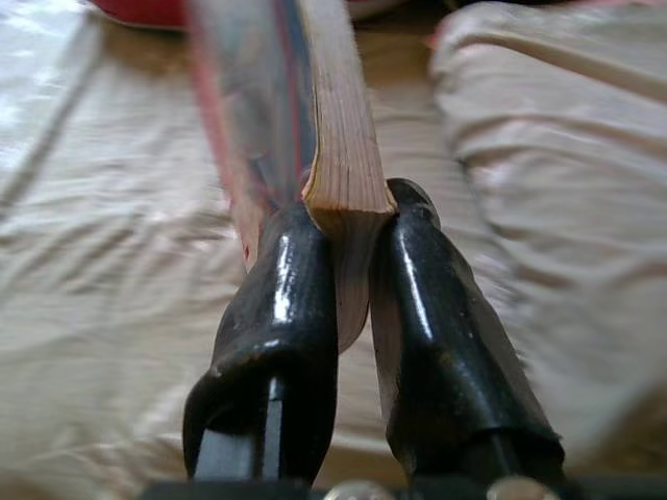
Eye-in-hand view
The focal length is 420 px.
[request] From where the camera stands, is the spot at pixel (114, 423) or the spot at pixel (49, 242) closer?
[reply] the spot at pixel (114, 423)
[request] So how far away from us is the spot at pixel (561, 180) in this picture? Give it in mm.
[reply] 387 mm
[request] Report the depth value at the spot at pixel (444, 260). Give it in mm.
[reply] 65 mm
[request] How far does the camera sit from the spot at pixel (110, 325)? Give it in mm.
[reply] 407 mm
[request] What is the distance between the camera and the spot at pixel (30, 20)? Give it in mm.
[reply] 749 mm
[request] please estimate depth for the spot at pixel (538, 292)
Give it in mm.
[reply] 366 mm
